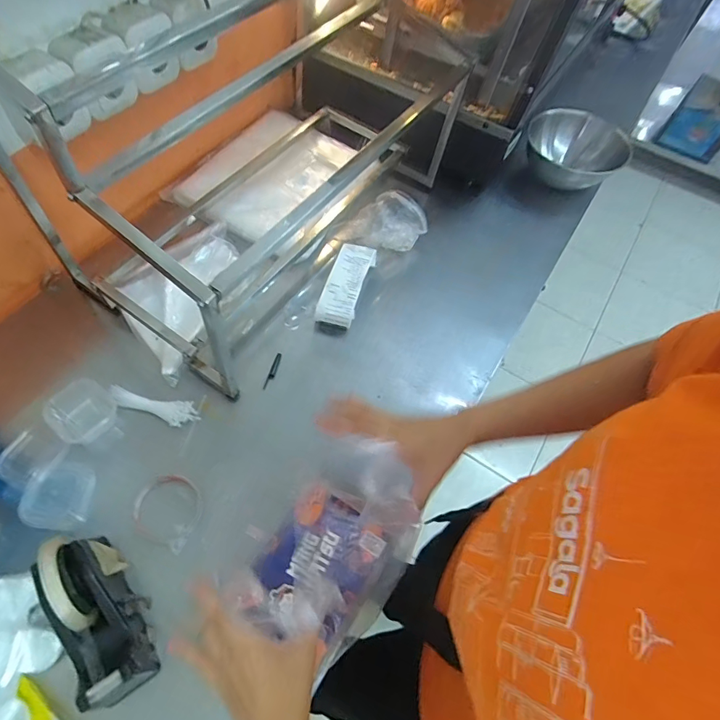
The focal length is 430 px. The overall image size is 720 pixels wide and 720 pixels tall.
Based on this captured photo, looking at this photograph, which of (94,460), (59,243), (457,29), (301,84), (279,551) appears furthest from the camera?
(301,84)

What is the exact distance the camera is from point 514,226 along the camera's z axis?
0.884m

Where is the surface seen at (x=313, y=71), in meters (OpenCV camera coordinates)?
(-0.098, -0.557, 0.843)

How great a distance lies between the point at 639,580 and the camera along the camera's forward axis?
22.1cm

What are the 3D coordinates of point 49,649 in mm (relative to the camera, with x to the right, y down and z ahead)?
(-333, 311, 411)

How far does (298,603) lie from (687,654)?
1.114 ft

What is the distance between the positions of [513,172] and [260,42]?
520mm

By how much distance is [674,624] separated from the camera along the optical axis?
0.660 feet

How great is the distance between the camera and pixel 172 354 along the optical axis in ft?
1.894

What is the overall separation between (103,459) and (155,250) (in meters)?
0.305

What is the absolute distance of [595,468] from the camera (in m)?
0.270

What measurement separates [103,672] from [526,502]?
1.312ft

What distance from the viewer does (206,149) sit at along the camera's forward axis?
0.828m

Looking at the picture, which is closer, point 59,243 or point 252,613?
point 252,613

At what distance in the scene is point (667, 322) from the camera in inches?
77.84

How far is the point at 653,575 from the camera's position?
21.7 centimetres

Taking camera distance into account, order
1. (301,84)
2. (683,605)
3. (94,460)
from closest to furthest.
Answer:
(683,605) < (94,460) < (301,84)

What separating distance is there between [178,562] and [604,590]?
43.6 cm

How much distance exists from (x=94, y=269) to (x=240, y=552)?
526mm

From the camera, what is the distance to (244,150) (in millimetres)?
852

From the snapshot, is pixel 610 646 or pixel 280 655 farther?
pixel 280 655

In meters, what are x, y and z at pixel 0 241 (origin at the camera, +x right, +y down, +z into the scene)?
(-0.506, -0.165, 0.548)

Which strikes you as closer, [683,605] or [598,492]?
[683,605]
